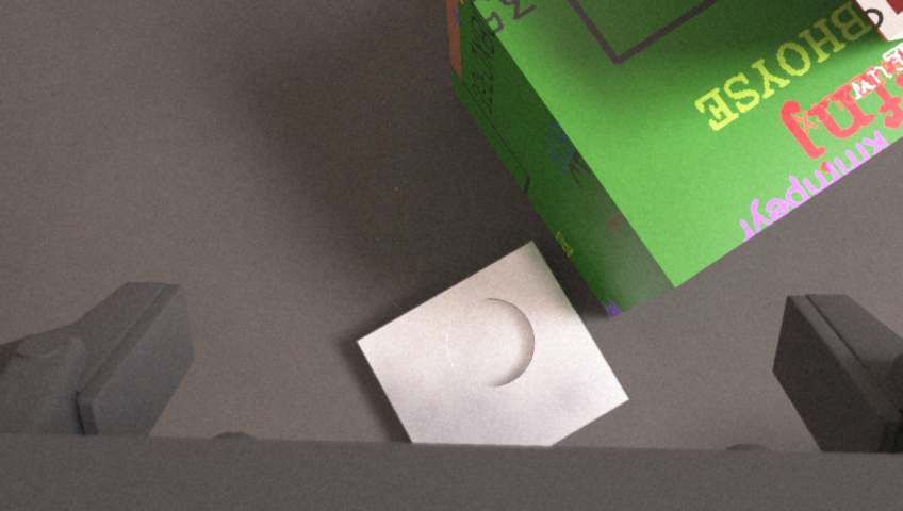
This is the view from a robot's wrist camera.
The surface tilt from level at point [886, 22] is 41°.
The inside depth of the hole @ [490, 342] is 0.5 centimeters.
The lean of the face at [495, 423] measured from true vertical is 90°.
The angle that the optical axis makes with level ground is 81°.
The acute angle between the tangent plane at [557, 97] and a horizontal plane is 0°.
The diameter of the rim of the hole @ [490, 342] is 3.0 centimeters.
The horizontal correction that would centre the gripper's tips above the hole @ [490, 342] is 0.7 centimeters.
